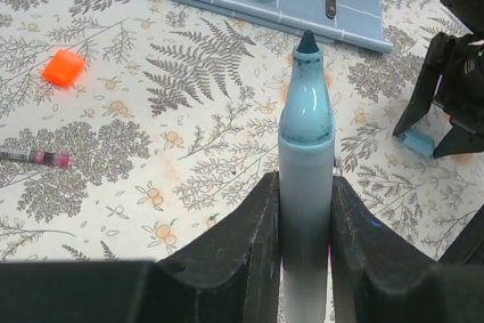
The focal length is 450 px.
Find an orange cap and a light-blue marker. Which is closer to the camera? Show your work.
Orange cap: pixel (66, 64), depth ≈ 41.6 cm
Light-blue marker: pixel (308, 115), depth ≈ 10.5 cm
Comparison: 10.5 < 41.6
Closer: light-blue marker
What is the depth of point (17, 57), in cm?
41.4
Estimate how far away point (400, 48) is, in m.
0.624
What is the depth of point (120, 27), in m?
0.472
